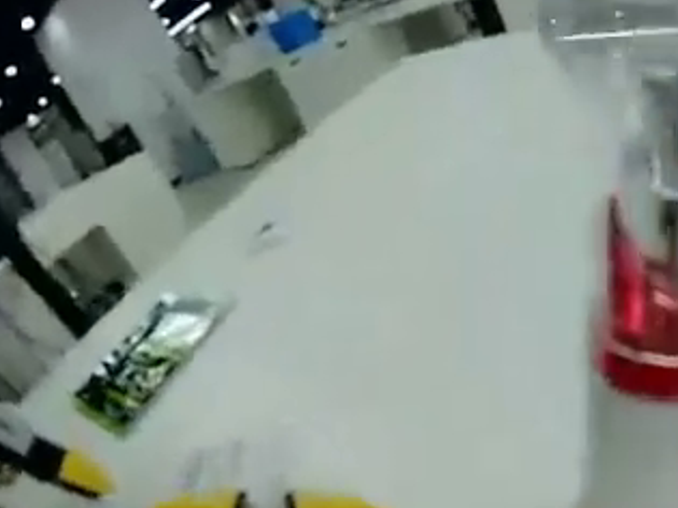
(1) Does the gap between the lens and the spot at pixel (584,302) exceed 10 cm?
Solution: yes
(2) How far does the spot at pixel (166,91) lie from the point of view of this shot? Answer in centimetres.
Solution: ~386.8 cm
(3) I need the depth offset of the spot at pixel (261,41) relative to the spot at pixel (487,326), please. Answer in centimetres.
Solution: ~269.6 cm
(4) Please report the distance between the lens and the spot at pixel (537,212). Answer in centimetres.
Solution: ~31.8 cm
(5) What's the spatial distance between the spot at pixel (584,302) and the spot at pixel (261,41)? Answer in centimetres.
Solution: ~319.4 cm
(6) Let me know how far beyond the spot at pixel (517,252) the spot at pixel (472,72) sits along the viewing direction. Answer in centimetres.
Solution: ~42.7 cm
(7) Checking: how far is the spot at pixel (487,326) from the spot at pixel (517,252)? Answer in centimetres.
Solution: ~7.0 cm
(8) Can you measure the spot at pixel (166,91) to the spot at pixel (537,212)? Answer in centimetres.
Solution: ~424.2 cm
